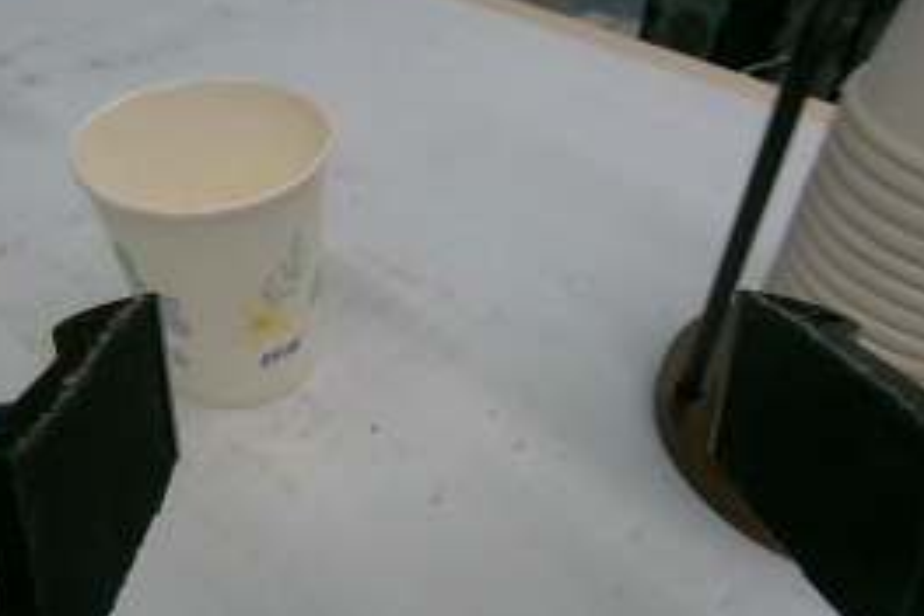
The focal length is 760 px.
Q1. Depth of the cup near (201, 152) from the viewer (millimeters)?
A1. Roughly 237 mm.

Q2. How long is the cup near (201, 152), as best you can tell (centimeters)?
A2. Roughly 9.9 cm.

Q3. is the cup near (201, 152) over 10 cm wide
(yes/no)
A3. No.

